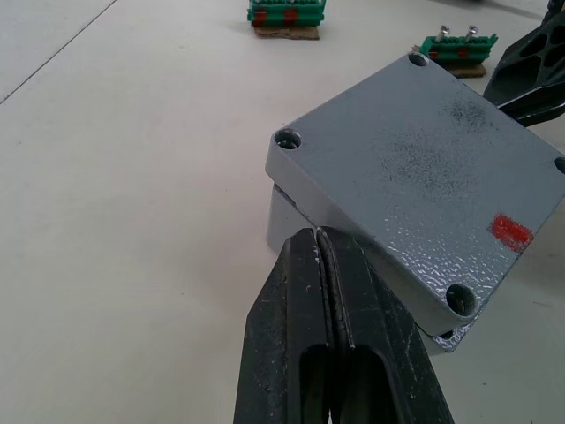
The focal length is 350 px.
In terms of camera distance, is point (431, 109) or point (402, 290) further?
point (431, 109)

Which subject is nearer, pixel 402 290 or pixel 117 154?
pixel 402 290

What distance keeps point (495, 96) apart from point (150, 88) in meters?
0.169

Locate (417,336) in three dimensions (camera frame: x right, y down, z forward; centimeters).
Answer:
(2.4, 2.3, 6.2)

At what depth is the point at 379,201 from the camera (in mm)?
94

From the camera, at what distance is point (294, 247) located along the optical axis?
8.4cm

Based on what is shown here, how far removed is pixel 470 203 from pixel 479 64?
169 mm

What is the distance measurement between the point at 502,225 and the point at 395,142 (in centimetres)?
3.8

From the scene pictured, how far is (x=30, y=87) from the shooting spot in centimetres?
18.5

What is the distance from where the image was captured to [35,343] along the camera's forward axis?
12.3 centimetres

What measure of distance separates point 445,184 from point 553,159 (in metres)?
0.045

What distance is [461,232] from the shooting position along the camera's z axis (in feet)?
0.306

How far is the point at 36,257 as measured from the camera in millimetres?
138

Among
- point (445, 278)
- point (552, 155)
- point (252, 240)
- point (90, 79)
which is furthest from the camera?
point (90, 79)

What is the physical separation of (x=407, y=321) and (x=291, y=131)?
61 mm

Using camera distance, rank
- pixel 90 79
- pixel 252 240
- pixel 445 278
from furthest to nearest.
pixel 90 79 > pixel 252 240 > pixel 445 278

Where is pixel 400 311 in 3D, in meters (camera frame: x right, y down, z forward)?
(0.023, 0.020, 0.067)

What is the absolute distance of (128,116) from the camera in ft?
0.594

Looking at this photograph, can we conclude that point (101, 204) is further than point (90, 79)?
No

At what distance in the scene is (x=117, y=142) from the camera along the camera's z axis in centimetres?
17.2

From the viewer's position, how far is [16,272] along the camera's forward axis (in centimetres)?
13.5

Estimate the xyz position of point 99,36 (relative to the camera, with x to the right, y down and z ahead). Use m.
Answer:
(-0.113, -0.107, 0.212)
